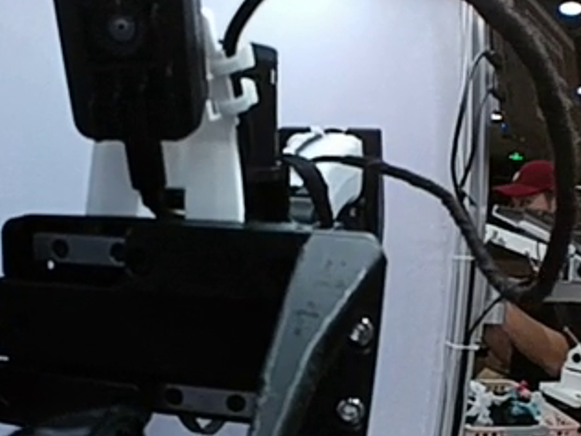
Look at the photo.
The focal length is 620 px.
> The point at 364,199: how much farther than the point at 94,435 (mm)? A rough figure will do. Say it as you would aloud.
Four hundred ninety-one millimetres
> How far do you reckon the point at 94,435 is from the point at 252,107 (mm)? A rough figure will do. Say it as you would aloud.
One hundred eighty-five millimetres
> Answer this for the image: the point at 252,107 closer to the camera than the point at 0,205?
Yes
